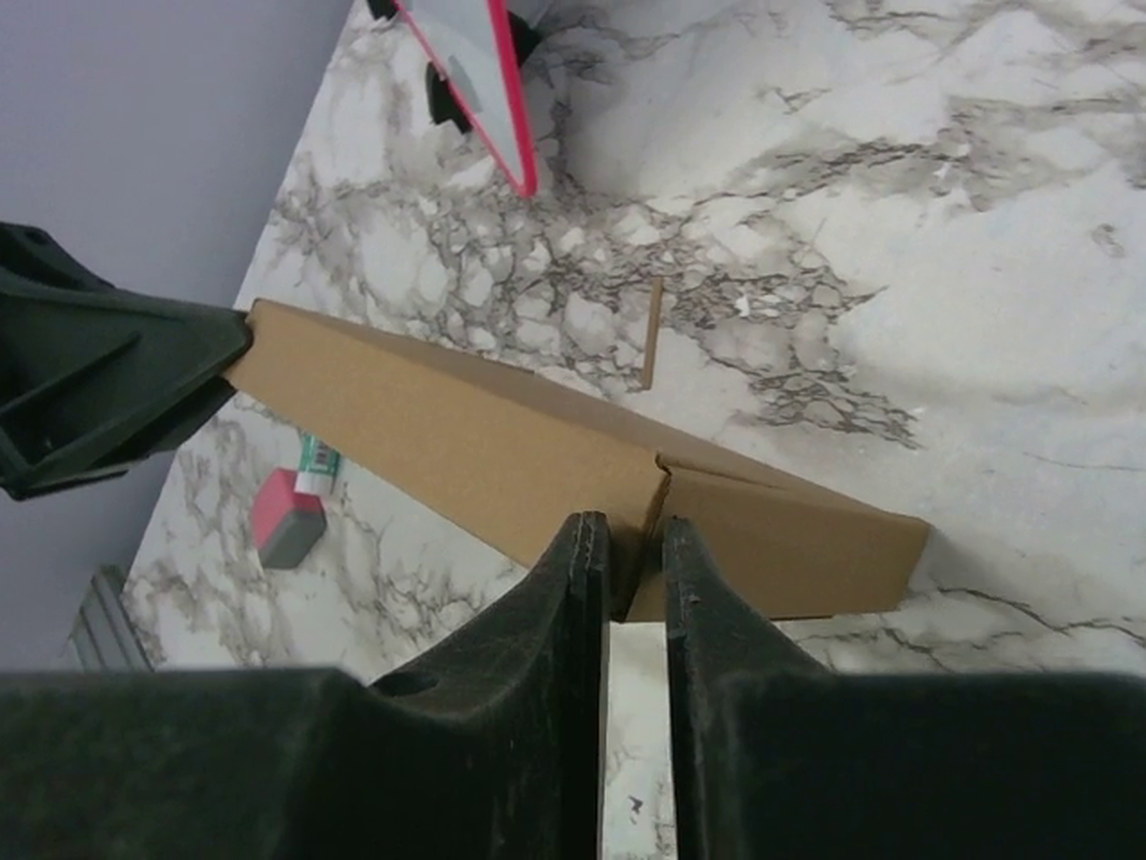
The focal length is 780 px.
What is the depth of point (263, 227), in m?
0.648
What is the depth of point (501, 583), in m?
0.361
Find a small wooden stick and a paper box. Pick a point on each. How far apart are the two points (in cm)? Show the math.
Small wooden stick: at (655, 303), depth ≈ 33.6 cm
Paper box: at (497, 445), depth ≈ 17.8 cm
Gap in the image plane ≈ 6.7 cm
Depth gap = 33.6 - 17.8 = 15.8 cm
Total distance = sqrt(gap in the image plane^2 + depth gap^2) = sqrt(6.7^2 + 15.8^2) = 17.2 cm
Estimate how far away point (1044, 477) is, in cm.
22.9
